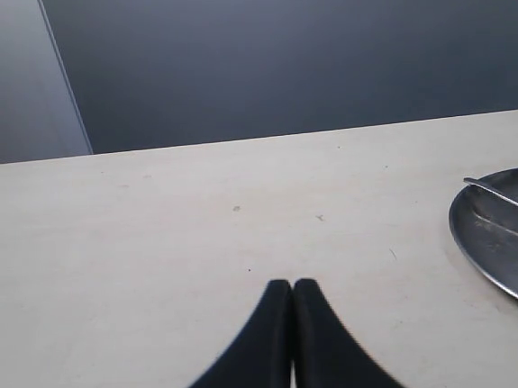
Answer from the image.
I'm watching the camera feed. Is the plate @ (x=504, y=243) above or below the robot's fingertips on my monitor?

above

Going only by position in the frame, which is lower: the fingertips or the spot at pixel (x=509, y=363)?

the spot at pixel (x=509, y=363)

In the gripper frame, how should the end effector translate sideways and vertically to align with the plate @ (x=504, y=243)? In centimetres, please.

20.5 to the right / 11.9 down

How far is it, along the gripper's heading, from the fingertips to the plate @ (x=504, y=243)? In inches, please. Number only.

11.0

